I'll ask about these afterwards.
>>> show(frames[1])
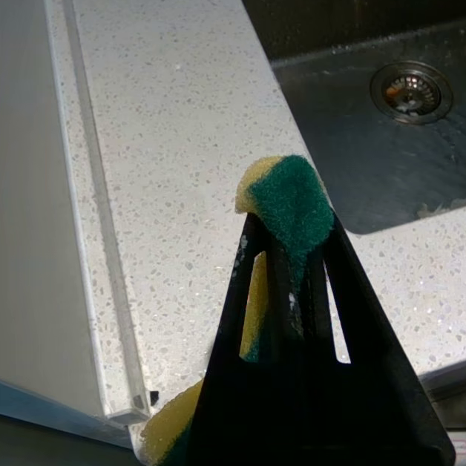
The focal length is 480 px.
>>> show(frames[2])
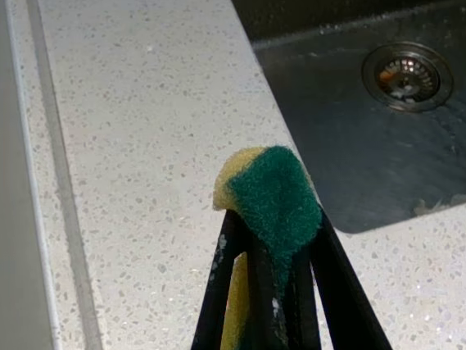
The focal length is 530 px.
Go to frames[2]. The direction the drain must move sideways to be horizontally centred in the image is left.
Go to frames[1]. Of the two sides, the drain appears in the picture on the right.
